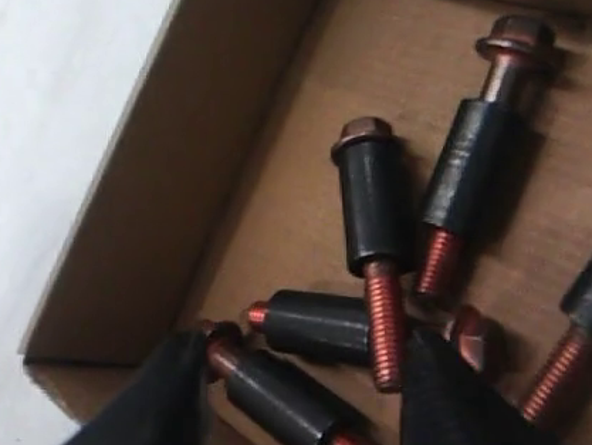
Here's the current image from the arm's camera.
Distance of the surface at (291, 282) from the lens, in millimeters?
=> 204 mm
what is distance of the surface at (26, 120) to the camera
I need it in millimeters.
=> 289 mm
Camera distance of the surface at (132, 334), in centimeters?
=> 22 cm
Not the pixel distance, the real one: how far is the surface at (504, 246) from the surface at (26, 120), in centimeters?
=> 21 cm
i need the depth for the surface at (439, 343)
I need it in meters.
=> 0.11 m
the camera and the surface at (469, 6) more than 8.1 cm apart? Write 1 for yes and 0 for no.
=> 1
